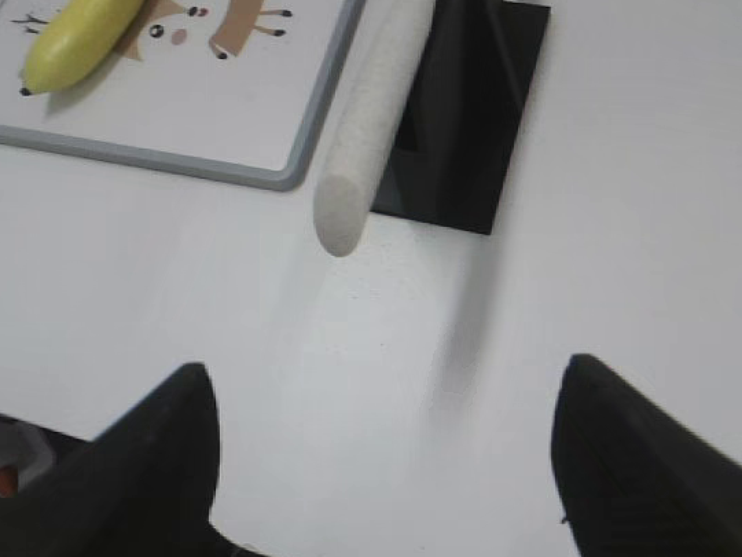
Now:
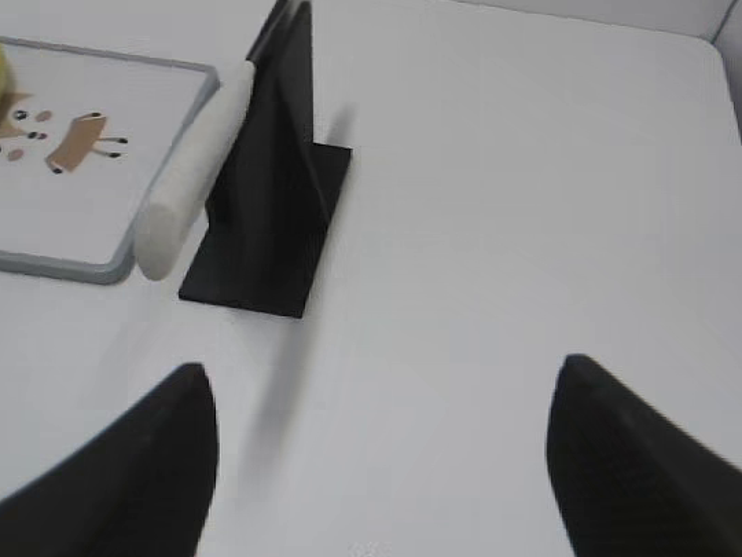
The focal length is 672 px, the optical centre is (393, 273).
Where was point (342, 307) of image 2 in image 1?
[536, 221]
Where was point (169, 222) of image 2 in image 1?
[352, 197]
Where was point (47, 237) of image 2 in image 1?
[220, 138]
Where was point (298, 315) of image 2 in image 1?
[487, 231]
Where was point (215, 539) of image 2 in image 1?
[406, 480]
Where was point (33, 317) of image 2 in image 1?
[216, 229]
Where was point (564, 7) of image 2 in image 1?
out of view
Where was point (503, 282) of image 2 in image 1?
[741, 188]
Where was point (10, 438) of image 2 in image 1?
[208, 359]
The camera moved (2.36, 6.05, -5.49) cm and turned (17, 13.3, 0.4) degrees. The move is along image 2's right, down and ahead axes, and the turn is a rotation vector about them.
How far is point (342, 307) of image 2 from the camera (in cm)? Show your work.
In image 1: (536, 221)
Lens distortion: small
Without the rotation = (536, 221) rotated by (-17, -13.3, -0.4) degrees = (378, 422)
Parallax in y = 422 − 307 = 115 px
Pixels from centre = 422 − 273 = 149 px
Depth = (focal length × move down − pixels from centre × move ahead) ÷ parallax = (672 × 6.05 − 149 × (-5.49)) ÷ 115 = (4065.6 − (-818.01)) ÷ 115 = 4883.61 ÷ 115 = 42.5 cm
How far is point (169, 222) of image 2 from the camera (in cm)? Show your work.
In image 1: (352, 197)
Lens distortion: small
Without the rotation = (352, 197) rotated by (-17, -13.3, -0.4) degrees = (188, 401)
Parallax in y = 401 − 222 = 179 px
Pixels from centre = 401 − 273 = 128 px
Depth = (focal length × move down − pixels from centre × move ahead) ÷ parallax = (672 × 6.05 − 128 × (-5.49)) ÷ 179 = (4065.6 − (-702.72)) ÷ 179 = 4768.32 ÷ 179 = 26.6 cm
